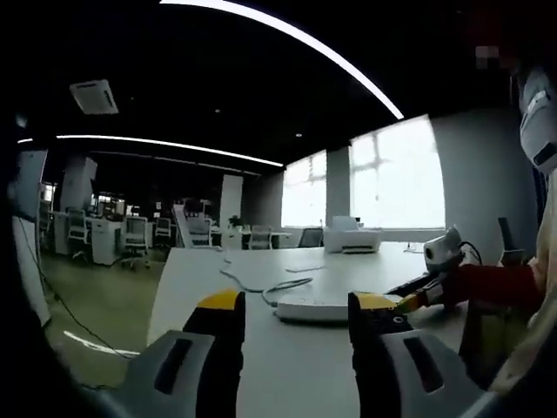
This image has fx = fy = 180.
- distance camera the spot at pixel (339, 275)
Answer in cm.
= 61.1
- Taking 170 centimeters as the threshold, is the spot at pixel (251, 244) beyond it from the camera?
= yes
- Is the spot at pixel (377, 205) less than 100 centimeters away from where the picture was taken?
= no
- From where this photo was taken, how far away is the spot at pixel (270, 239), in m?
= 3.588
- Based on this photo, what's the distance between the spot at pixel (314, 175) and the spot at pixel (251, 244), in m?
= 2.184
